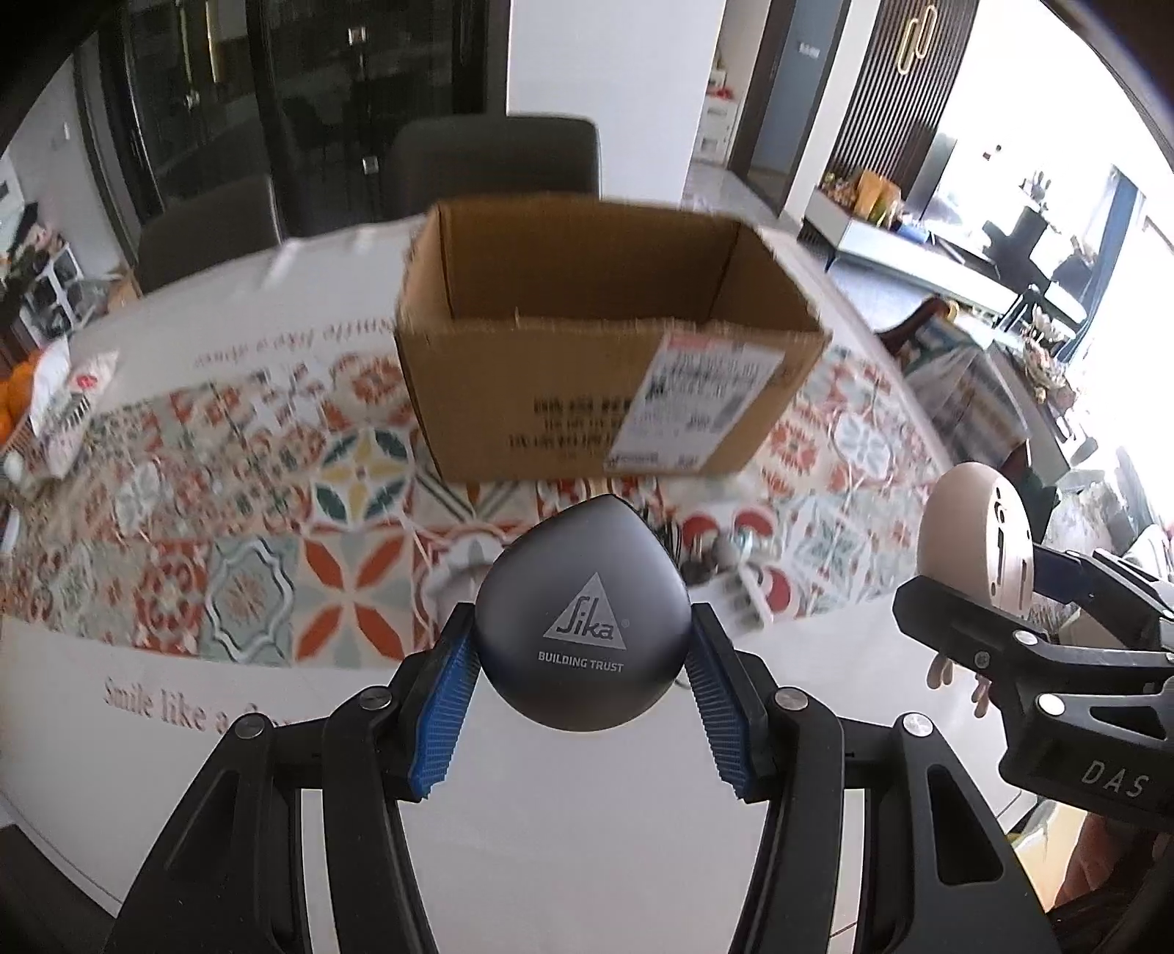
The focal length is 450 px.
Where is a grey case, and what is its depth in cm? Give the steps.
Position in the image: (584, 632)
Opposite edges: (497, 689), (669, 557)
Apparent size = √((669 − 497)² + (689 − 557)²) = 217 px
True size ≈ 5.1 cm
Distance from the camera = focal length × true size ÷ apparent size = 450 × 5.1 ÷ 217 = 10.6 cm
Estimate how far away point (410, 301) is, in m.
0.208
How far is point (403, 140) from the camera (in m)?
0.546
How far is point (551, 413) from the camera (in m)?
0.248
